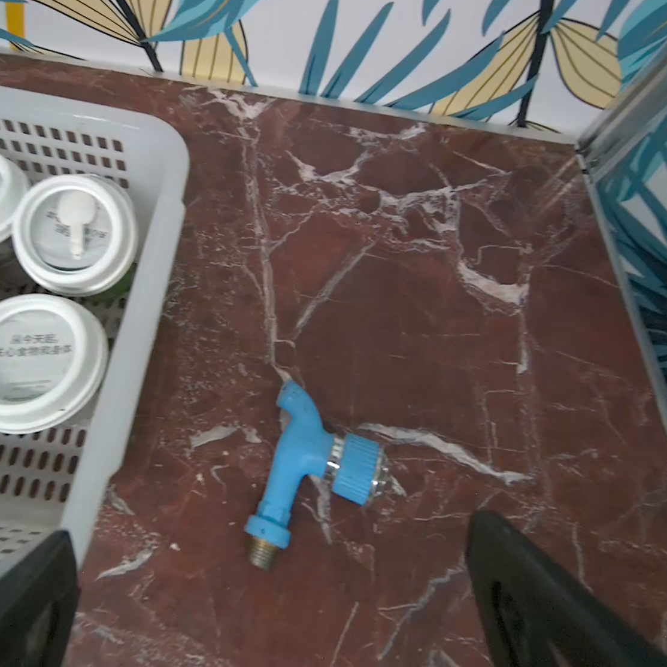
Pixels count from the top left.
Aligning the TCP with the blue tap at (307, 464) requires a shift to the right.
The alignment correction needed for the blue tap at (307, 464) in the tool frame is 0.8in right and 4.6in down.
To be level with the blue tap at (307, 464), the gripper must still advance 5.1in.
